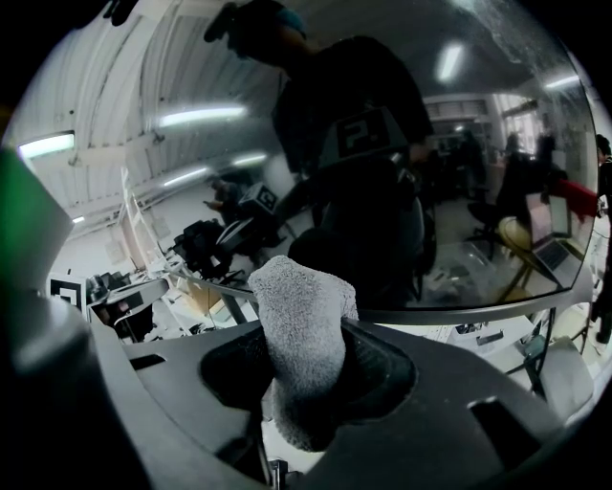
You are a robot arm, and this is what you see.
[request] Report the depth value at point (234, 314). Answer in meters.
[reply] 0.617
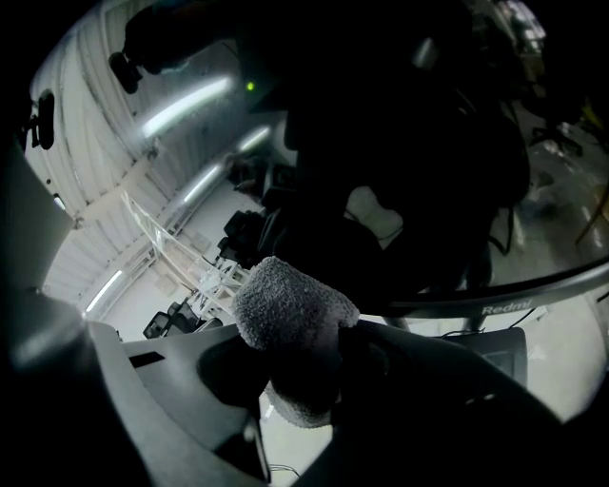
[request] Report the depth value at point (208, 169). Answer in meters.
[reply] 3.152
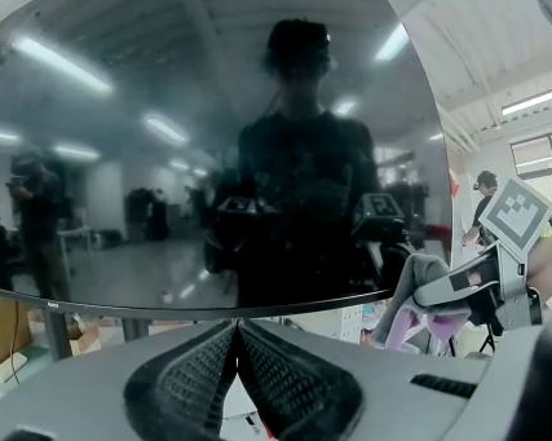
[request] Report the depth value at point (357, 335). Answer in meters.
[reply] 0.662
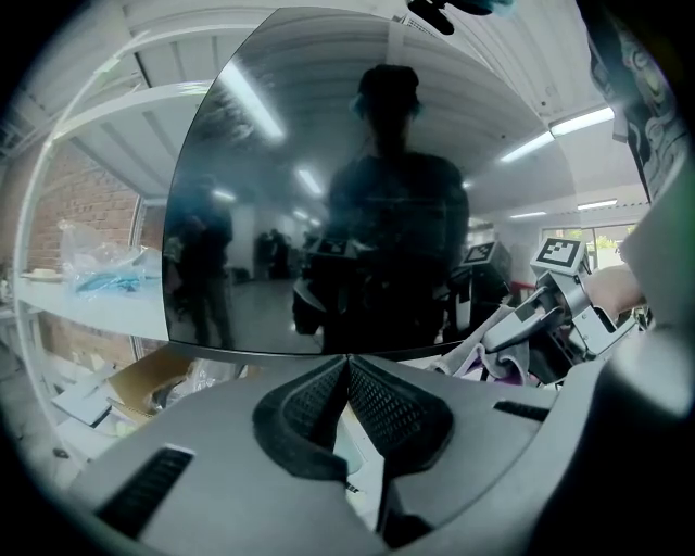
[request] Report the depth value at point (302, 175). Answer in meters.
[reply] 0.136
